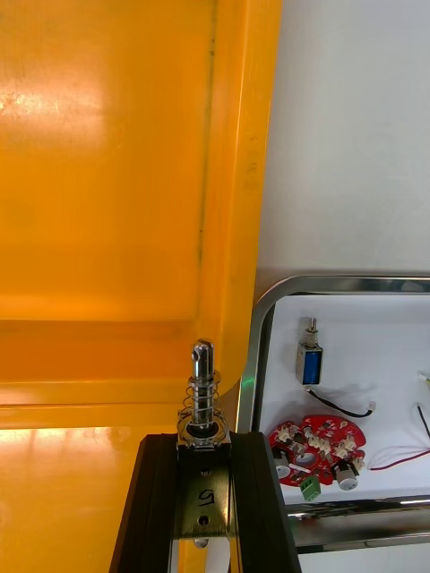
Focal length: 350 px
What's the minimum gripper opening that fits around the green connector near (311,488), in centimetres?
Around 1.6 cm, I'd say.
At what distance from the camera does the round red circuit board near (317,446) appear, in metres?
Estimated at 0.284 m.
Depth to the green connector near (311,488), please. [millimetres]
Close to 302 mm.
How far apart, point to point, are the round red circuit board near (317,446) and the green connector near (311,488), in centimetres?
Around 4.9 cm.
